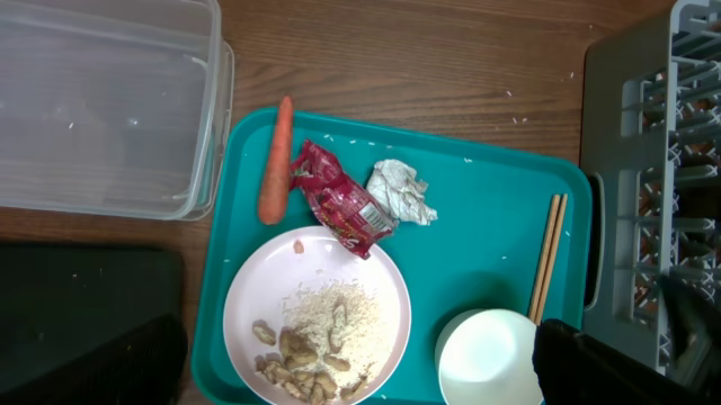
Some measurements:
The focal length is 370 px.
- how far is the surface at column 443, row 386 from the surface at column 650, row 183 in real life
- Approx. 11.2 inches.
- Determine whether the surface at column 107, row 370 is positioned farther from the camera than the surface at column 386, row 37. True or false?
- False.
- Guess how far the surface at column 136, row 325 is from the lens.
- Approx. 13.8 inches.
- What's the camera depth reading for the surface at column 163, row 128?
- Approx. 14.5 inches.
- Could you work out the distance between the surface at column 107, row 370 and the surface at column 136, row 325?
- Approx. 13.4 inches.
- Camera-to-surface at column 443, row 386 range?
- Approx. 14.0 inches.
- Give me the range from the camera to the surface at column 181, row 152.
- Approx. 14.6 inches.
- depth of the surface at column 650, row 183
- Approx. 14.0 inches.
